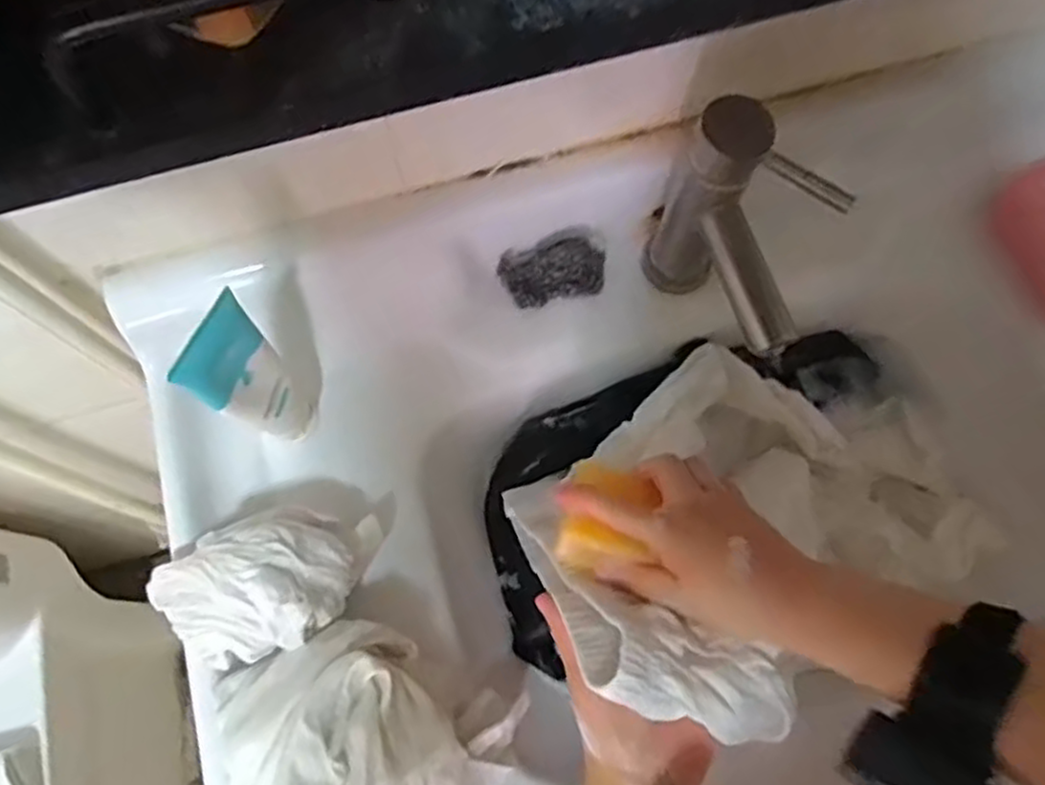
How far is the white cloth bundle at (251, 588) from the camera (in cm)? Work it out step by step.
Edges: (170, 626), (382, 532)
True size ~ 14.6 cm
Apparent size = sqrt((382 - 170)**2 + (626 - 532)**2) = 232 px
Focal length ~ 740 px
Depth = focal length * true size / apparent size = 740 * 14.6 / 232 = 46.6 cm
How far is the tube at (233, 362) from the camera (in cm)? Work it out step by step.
Edges: (191, 334), (315, 413)
True size ~ 9.5 cm
Apparent size = sqrt((315 - 191)**2 + (413 - 334)**2) = 147 px
Depth = focal length * true size / apparent size = 740 * 9.5 / 147 = 47.8 cm
